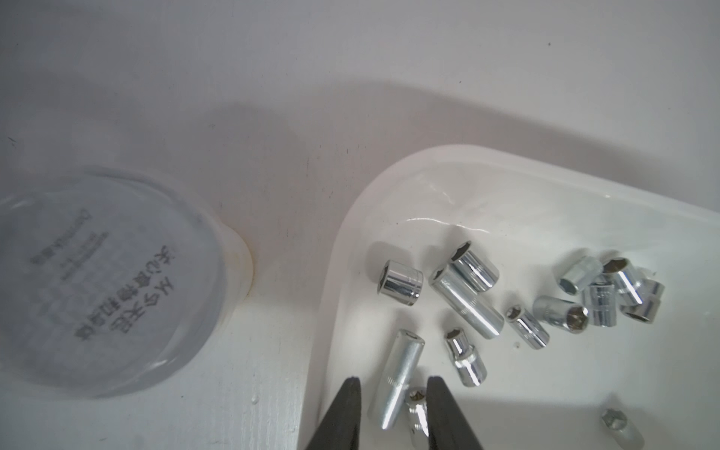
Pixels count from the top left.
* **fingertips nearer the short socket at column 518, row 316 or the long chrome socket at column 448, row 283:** long chrome socket
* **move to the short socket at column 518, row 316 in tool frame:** right 0.091 m, then down 0.028 m, then forward 0.061 m
